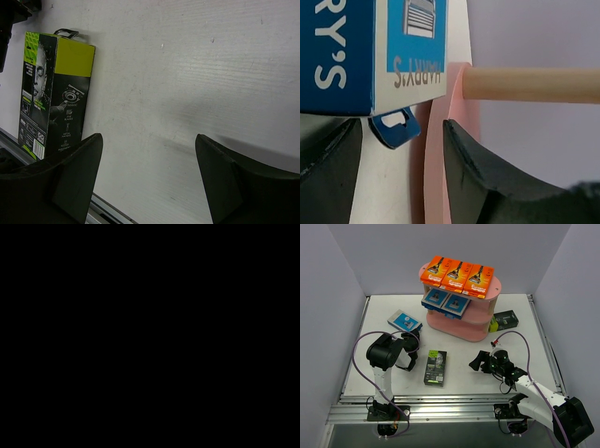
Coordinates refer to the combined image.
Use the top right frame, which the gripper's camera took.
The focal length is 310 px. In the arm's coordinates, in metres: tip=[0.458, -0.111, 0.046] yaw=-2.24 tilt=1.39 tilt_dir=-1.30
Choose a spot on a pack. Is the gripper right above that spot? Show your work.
Pack: at (368, 5)
Where the gripper would land: (394, 123)
Gap right in the image ≈ -0.048 m
Gap up in the image ≈ 0.043 m
Image right, in the arm's axes = (cos(yaw), sin(yaw)) = (cos(-2.24), sin(-2.24)) = (-0.620, -0.784)
Image up, in the arm's axes = (-sin(yaw), cos(yaw)) = (0.784, -0.620)
Move = gap right · image right + gap up · image up = -0.048 · (-0.620, -0.784) + 0.043 · (0.784, -0.620) = (0.063, 0.011) m
Goal = tip + move = (0.458, -0.111) + (0.063, 0.011) = (0.521, -0.100) m
Distance to move = √(0.063² + 0.011²) = 0.064 m
Lined up (within 0.02 m)? 0.064 ≥ 0.02, so no
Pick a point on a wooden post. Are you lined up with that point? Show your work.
Wooden post: at (559, 84)
Where the gripper would land: (394, 123)
Gap right in the image ≈ 0.142 m
Gap up in the image ≈ 0.024 m
Image right, in the arm's axes = (cos(yaw), sin(yaw)) = (cos(-2.24), sin(-2.24)) = (-0.620, -0.784)
Image up, in the arm's axes = (-sin(yaw), cos(yaw)) = (0.784, -0.620)
Move = gap right · image right + gap up · image up = 0.142 · (-0.620, -0.784) + 0.024 · (0.784, -0.620) = (-0.069, -0.126) m
Goal = tip + move = (0.458, -0.111) + (-0.069, -0.126) = (0.389, -0.237) m
Distance to move = √((-0.069)² + (-0.126)²) = 0.144 m
Lined up (within 0.02 m)? 0.144 ≥ 0.02, so no
